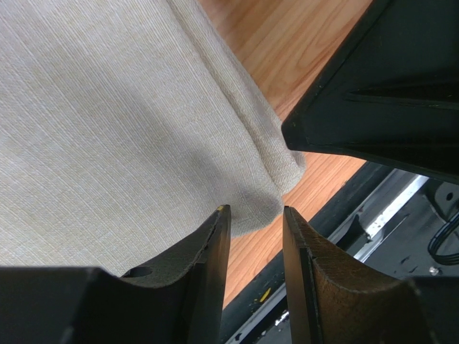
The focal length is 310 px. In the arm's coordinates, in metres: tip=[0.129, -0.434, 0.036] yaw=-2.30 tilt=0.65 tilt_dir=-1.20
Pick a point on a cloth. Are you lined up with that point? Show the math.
Cloth: at (114, 134)
Where the gripper would land if lowered vertically: (251, 207)
Gap right in the image ≈ -0.061 m
Gap up in the image ≈ 0.038 m
Image right, in the arm's axes = (cos(yaw), sin(yaw)) = (cos(-2.30), sin(-2.30)) = (-0.666, -0.746)
Image up, in the arm's axes = (-sin(yaw), cos(yaw)) = (0.746, -0.666)
Move = gap right × image right + gap up × image up = -0.061 × (-0.666, -0.746) + 0.038 × (0.746, -0.666) = (0.069, 0.020) m
Target = tip + move = (0.129, -0.434) + (0.069, 0.020) = (0.198, -0.414) m
Distance to move = √(0.069² + 0.020²) = 0.072 m
Lined up (within 0.02 m)? 0.072 ≥ 0.02, so no
